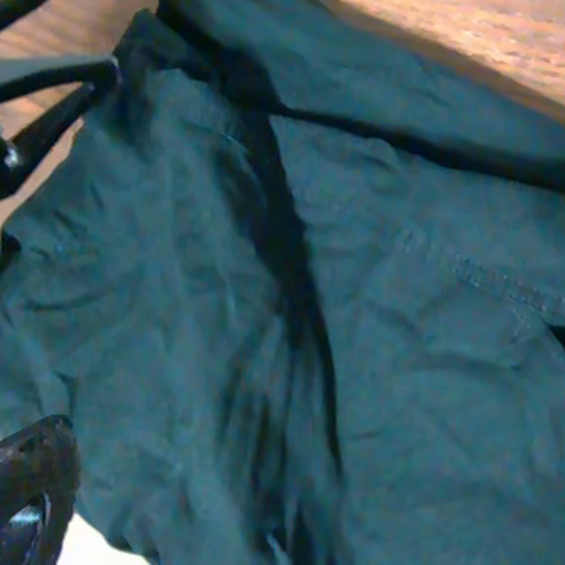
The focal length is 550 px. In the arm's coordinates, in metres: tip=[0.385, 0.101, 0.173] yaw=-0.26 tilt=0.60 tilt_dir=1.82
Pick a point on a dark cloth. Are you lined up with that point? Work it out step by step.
Dark cloth: at (417, 329)
Where the gripper would land if lowered vertically: (459, 367)
Gap right in the picture ≈ -0.020 m
Gap up in the picture ≈ 0.016 m
Picture right, in the arm's axes = (cos(yaw), sin(yaw)) = (cos(-0.26), sin(-0.26)) = (0.966, -0.257)
Picture up, in the arm's axes = (-sin(yaw), cos(yaw)) = (0.257, 0.966)
Move = gap right × picture right + gap up × picture up = -0.020 × (0.966, -0.257) + 0.016 × (0.257, 0.966) = (-0.015, 0.021) m
Target = tip + move = (0.385, 0.101) + (-0.015, 0.021) = (0.370, 0.122) m
Distance to move = √((-0.015)² + 0.021²) = 0.026 m
Lined up (within 0.02 m)? 0.026 ≥ 0.02, so no
